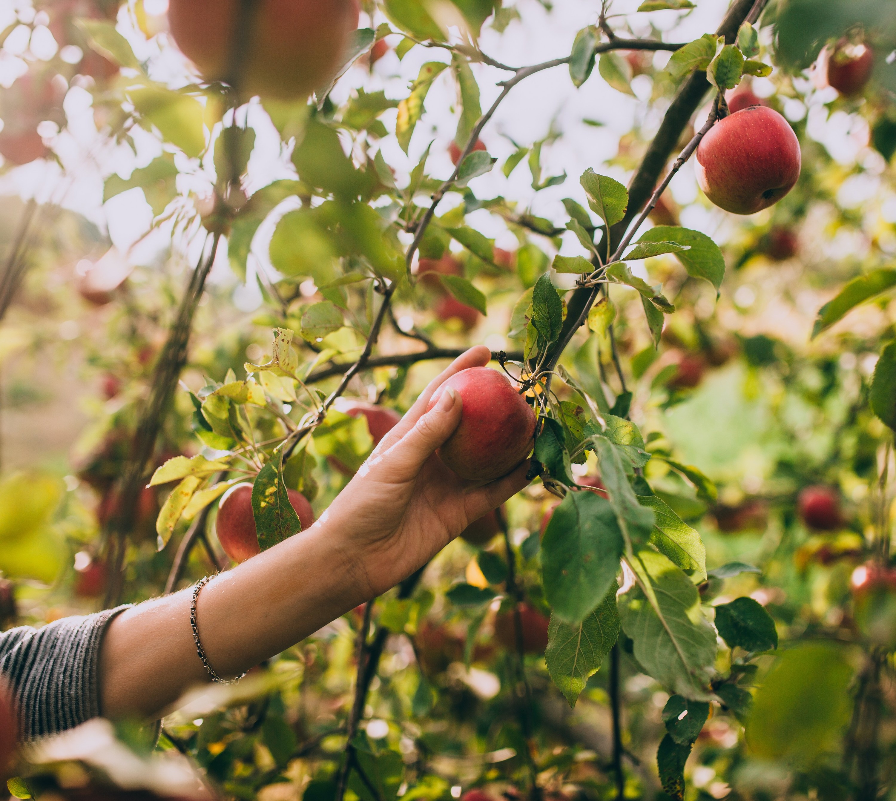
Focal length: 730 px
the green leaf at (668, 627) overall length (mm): 81
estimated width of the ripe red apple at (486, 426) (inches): 3
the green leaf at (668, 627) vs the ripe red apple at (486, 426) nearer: green leaf
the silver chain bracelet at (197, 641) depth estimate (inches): 18
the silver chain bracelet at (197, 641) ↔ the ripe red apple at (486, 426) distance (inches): 9
